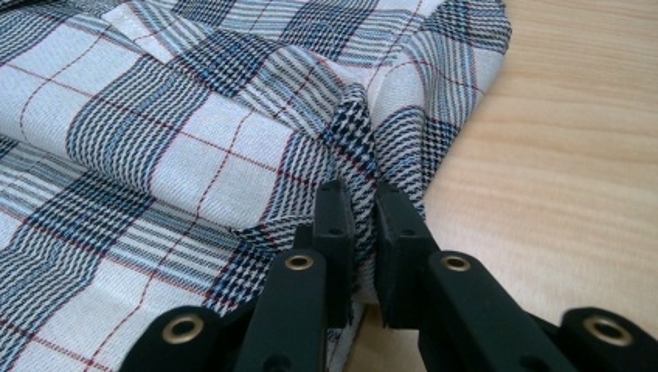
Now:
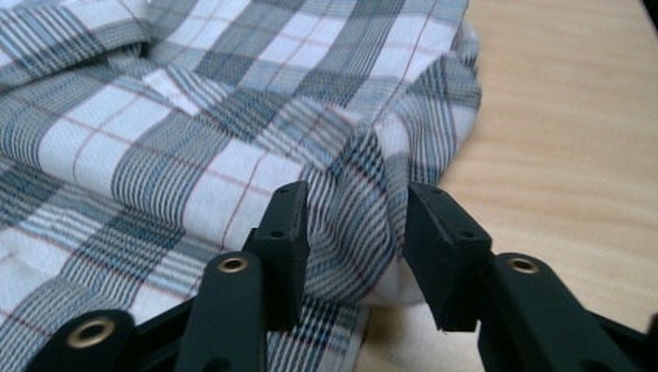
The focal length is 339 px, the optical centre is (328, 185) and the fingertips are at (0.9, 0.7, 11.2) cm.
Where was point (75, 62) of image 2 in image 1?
[24, 0]
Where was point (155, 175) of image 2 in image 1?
[120, 135]
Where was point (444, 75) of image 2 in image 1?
[466, 9]
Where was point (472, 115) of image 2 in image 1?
[497, 60]
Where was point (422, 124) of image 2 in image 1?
[438, 69]
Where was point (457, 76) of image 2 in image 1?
[481, 11]
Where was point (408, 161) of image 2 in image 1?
[422, 112]
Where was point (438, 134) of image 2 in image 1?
[455, 81]
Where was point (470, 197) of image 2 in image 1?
[500, 138]
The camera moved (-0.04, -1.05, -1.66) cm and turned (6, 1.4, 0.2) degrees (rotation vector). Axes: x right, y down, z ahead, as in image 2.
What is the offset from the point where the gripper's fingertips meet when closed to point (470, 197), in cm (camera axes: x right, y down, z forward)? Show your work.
In image 1: (500, 138)
Lens distortion: small
Corrected for the turn = (500, 138) rotated by (-6, -1.4, -0.2) degrees = (488, 174)
Parallax in y = 174 − 197 = -23 px
Pixels from centre = 174 − 185 = -11 px
Depth = (focal length × move down − pixels from centre × move ahead) / parallax = (339 × (-1.05) − (-11) × (-1.66)) / (-23) = (-355.95 − 18.26) / (-23) = -374.21 / (-23) = 16.3 cm
Right of the camera = (x − centre x) × depth / focal length = (470 − 328) × 16.3 / 339 = 6.8 cm
Down from the camera = (y − centre y) × depth / focal length = (197 − 185) × 16.3 / 339 = 0.6 cm
From the fingertips = (right, down, depth) − fingertips = (6.8, 0.6, 16.3) − (0.9, 0.7, 11.2) = (5.9, -0.1, 5.1) cm
Would the fingertips close on that exact spot? no
